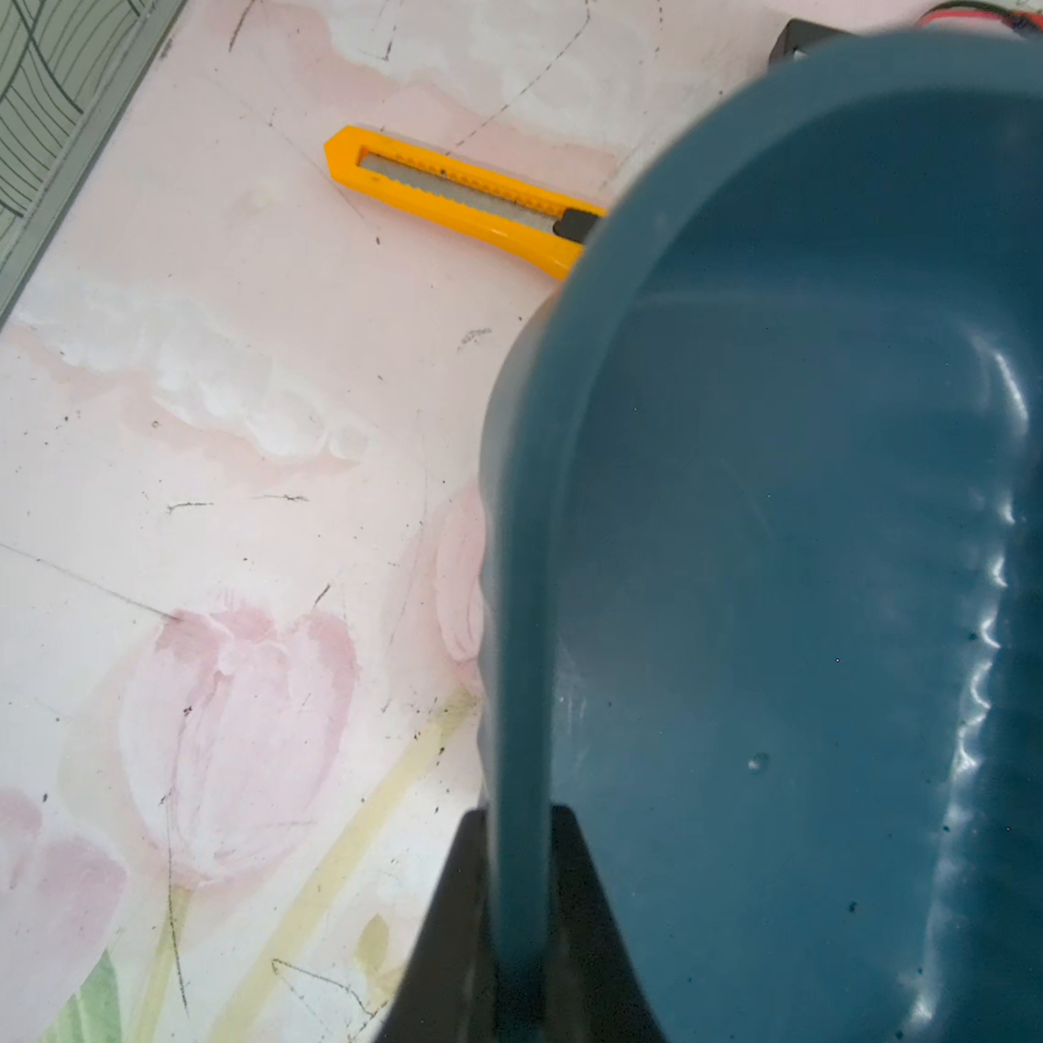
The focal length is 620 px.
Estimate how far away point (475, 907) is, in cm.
7.2
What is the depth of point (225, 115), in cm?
27.3
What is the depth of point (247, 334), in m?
0.26
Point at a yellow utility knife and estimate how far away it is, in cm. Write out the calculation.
Position in the image: (531, 221)
Endpoints: (444, 226), (471, 164)
Span in the image = sqrt((471 - 444)^2 + (226 - 164)^2) = 68 px
True span ≈ 2.8 cm
Distance = focal length * true span / span in the image = 620 * 2.8 / 68 = 25.5 cm
